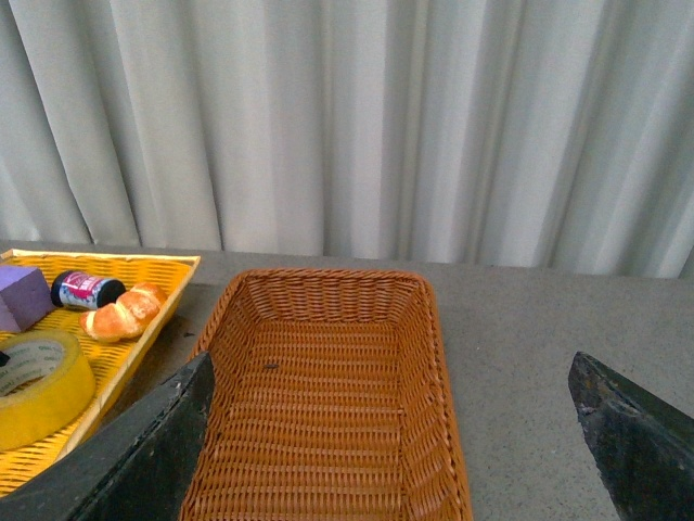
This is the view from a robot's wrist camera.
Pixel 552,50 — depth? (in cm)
Looks like 54.7 cm.

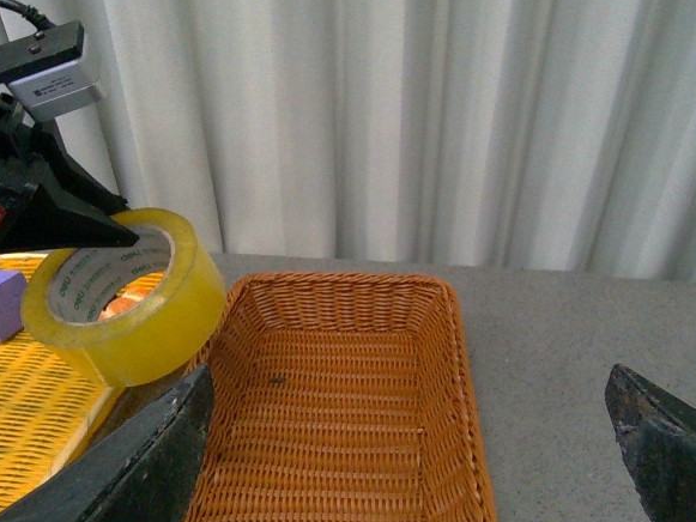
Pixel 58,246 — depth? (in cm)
Looks like 28.9 cm.

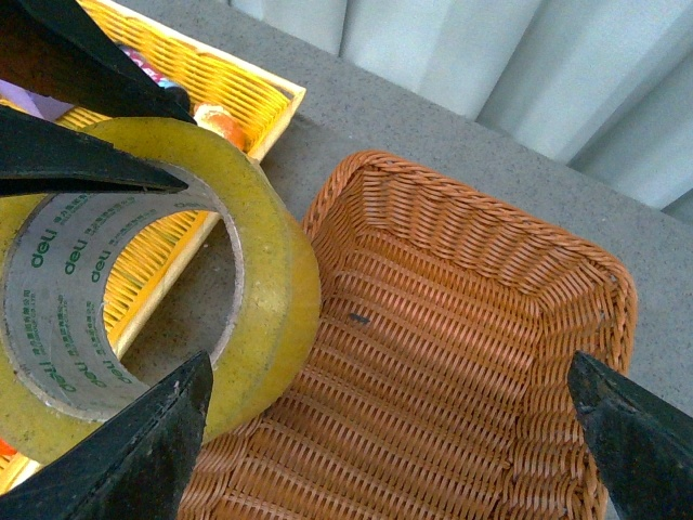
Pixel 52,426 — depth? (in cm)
Looks like 12.1 cm.

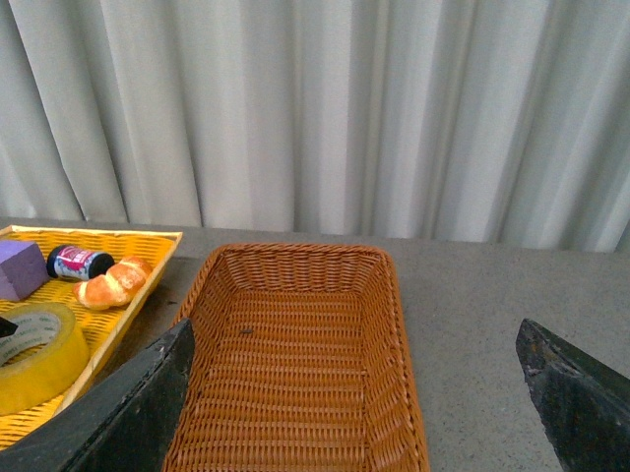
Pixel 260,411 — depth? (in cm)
Looks like 37.5 cm.

